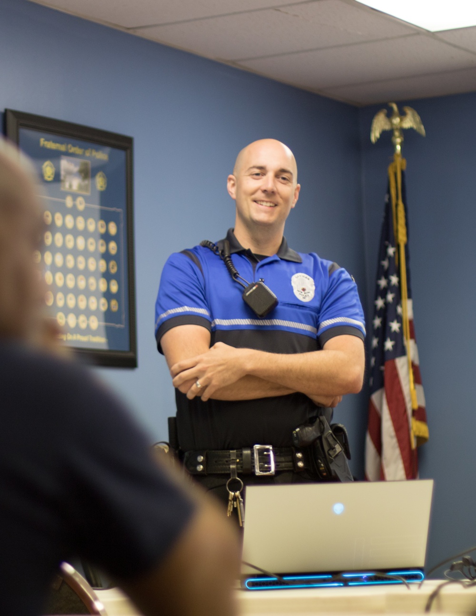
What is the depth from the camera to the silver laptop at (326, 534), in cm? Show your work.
Edges: (243, 537), (428, 529)
True span parallel to the image plane ≈ 34.8 cm
Span in the image = √((428 − 243)² + (537 − 529)²) = 185 px
Focal length ≈ 1440 px
Depth = focal length × true span / span in the image = 1440 × 34.8 / 185 = 270.9 cm
